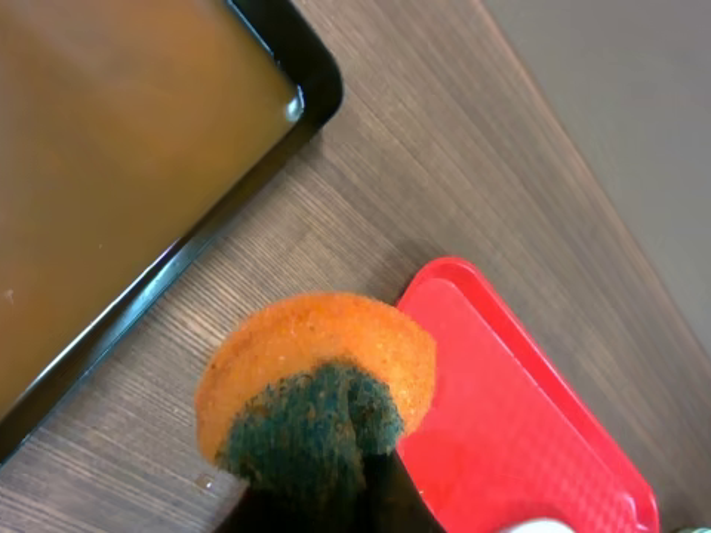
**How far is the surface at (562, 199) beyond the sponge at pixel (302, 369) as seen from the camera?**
about 38.3 cm

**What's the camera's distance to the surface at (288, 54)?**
about 27.7 cm

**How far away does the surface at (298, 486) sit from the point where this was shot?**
about 6.4 cm

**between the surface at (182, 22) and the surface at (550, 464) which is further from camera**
the surface at (550, 464)

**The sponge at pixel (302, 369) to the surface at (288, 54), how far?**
about 24.4 cm

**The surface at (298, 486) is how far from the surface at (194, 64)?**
about 25.3 cm

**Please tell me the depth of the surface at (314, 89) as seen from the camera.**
about 28.1 cm

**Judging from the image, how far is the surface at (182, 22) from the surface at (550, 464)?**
about 42.7 cm

